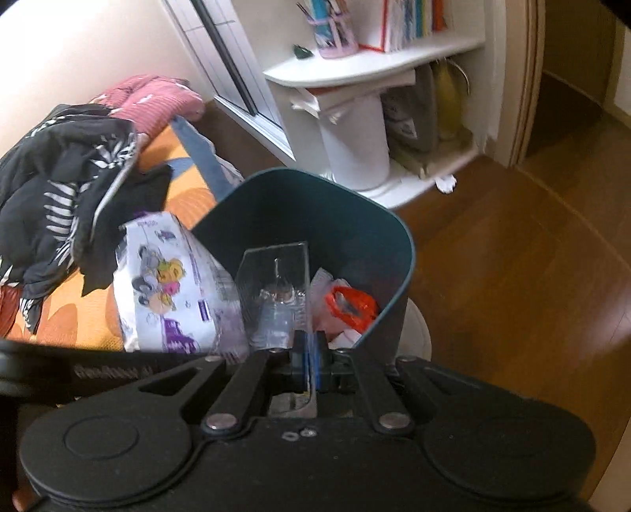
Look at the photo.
Which lies at the greater depth: the point at x=353, y=311 or the point at x=293, y=46?
Answer:
The point at x=293, y=46 is further.
Could you figure out which of the point at x=83, y=327 and the point at x=477, y=212 is farther away?
Answer:
Farther: the point at x=477, y=212
distance from camera to the point at x=87, y=359, in millimetres?
Answer:
Its depth is about 91 millimetres.
How much distance separates the camera from the point at x=159, y=128, in millimetres?
Answer:
The depth is 621 millimetres.
How far into the scene is the point at x=210, y=370, counting from the camera, in millimetres?
Answer:
The point at x=210, y=370 sits about 81 millimetres away.
